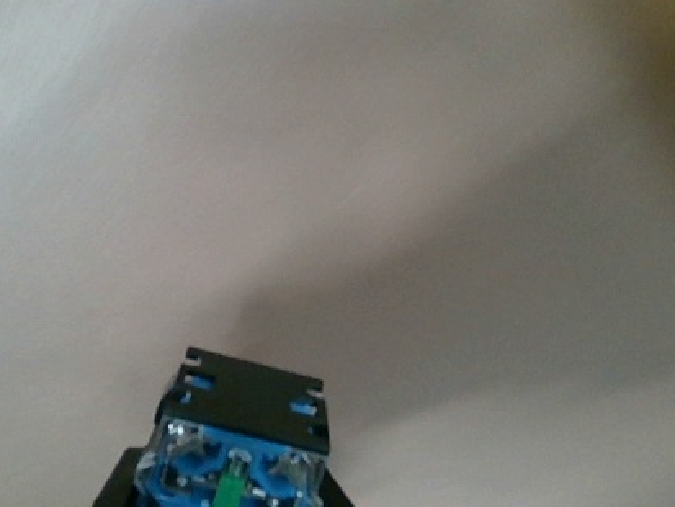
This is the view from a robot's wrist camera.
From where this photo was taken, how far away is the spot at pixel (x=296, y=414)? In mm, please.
131
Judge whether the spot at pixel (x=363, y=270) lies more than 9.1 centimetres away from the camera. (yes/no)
yes
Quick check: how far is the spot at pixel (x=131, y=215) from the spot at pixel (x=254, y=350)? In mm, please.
54
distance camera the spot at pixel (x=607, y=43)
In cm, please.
16.1
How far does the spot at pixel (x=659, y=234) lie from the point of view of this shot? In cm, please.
18.0
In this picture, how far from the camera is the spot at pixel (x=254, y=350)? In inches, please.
7.4
